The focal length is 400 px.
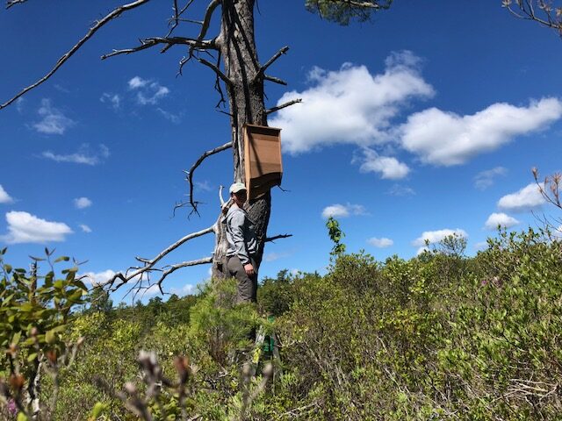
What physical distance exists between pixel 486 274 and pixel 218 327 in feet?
14.9

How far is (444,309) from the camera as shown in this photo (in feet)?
12.8

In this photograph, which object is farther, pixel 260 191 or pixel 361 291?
pixel 361 291

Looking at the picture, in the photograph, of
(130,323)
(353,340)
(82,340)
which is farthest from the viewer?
(130,323)

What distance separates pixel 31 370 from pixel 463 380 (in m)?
2.43

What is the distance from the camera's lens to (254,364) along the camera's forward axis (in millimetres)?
2818

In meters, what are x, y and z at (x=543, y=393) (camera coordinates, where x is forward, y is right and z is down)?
(2.31, 1.54, 1.07)

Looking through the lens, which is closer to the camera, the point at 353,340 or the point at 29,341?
the point at 29,341

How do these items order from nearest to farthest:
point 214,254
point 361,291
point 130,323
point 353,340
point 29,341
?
1. point 29,341
2. point 353,340
3. point 214,254
4. point 130,323
5. point 361,291

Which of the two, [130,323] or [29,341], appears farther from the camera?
[130,323]

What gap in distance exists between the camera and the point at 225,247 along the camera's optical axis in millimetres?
4625

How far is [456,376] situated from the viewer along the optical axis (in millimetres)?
2791

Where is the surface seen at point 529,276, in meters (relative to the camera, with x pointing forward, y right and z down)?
(2.94, 1.84, 0.49)

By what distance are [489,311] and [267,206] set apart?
263 centimetres

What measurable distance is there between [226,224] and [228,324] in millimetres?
1736

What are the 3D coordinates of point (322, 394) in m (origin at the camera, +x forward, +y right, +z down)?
(3.42, 0.36, 1.59)

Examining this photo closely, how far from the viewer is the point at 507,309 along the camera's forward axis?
2697 mm

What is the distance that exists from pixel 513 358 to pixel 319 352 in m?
2.06

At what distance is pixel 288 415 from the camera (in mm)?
2941

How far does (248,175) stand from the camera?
409cm

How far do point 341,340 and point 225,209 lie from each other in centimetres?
201

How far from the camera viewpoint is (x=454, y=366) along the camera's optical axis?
250cm

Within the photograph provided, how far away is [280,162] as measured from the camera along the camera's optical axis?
4.24m
